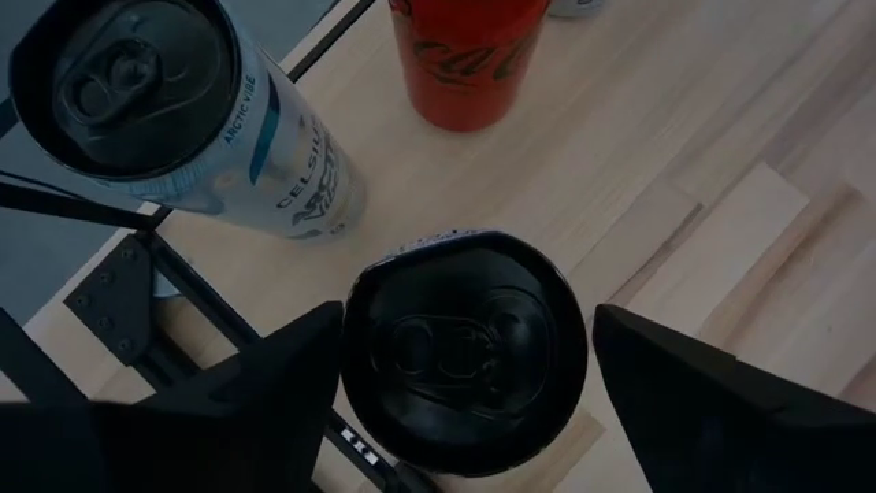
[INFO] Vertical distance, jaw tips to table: 14 centimetres.
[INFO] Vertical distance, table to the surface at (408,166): 0 centimetres.
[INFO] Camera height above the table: 25 centimetres.
